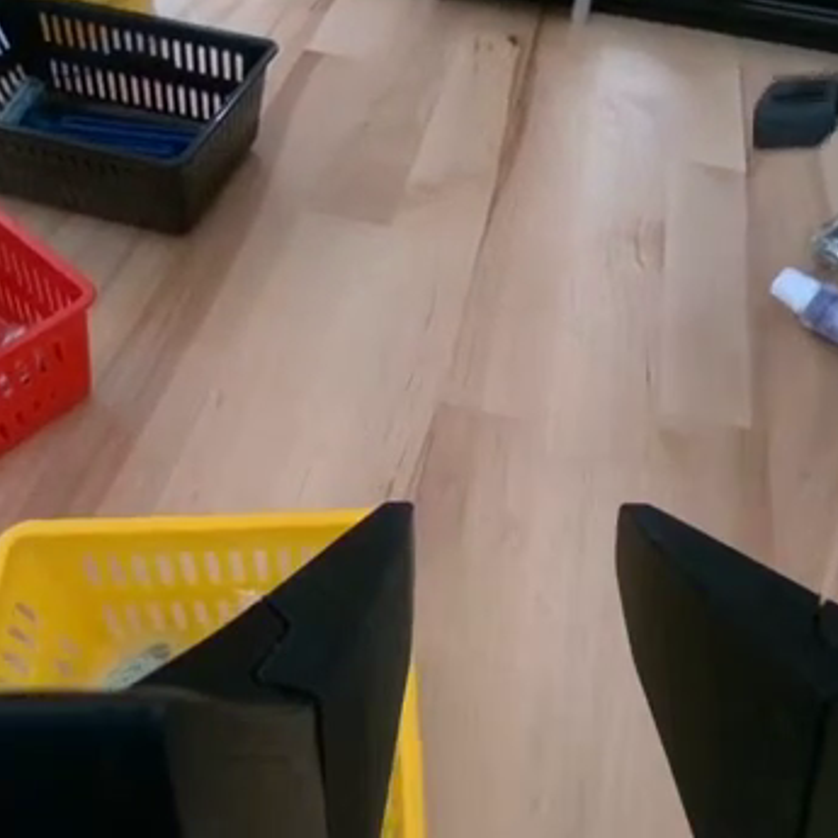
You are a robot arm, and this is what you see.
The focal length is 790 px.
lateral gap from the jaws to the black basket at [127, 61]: left: 18 centimetres
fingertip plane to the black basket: 36 centimetres
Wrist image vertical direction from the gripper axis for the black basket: up
